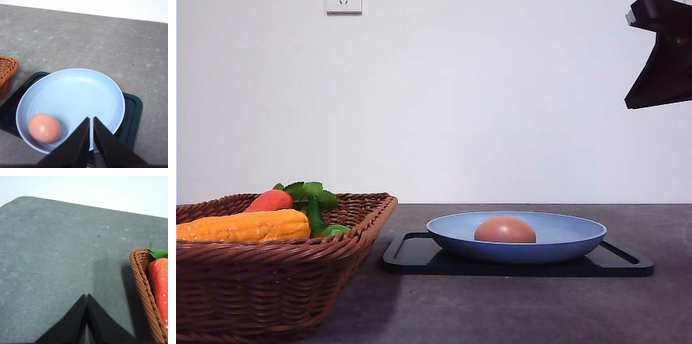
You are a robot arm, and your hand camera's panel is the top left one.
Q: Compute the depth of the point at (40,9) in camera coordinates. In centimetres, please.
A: Depth: 74.9 centimetres.
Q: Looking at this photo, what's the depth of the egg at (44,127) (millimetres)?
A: Depth: 250 millimetres.
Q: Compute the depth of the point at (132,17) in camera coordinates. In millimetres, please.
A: I'd say 619 millimetres.
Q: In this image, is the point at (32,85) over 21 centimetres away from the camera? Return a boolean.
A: true
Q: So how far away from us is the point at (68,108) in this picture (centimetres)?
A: Around 32.2 centimetres.
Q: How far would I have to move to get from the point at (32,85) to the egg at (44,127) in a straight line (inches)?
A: Around 4.7 inches.
